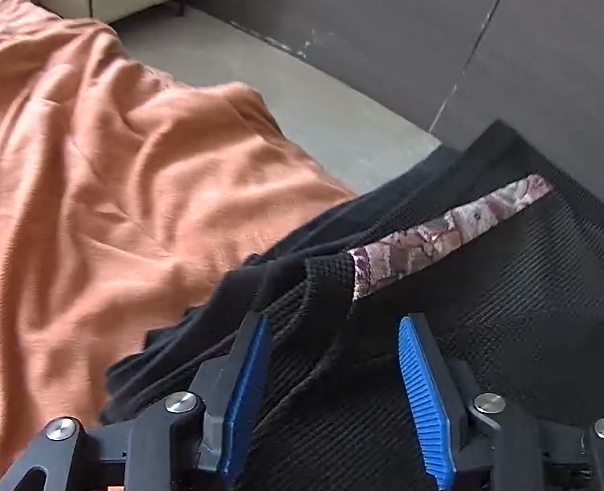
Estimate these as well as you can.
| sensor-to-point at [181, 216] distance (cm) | 25 |
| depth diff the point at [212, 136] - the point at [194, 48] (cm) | -77 |
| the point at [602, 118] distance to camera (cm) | 75 |
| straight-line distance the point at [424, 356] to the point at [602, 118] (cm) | 99 |
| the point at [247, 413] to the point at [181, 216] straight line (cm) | 19 |
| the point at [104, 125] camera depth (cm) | 27 |
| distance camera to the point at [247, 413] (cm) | 9 |
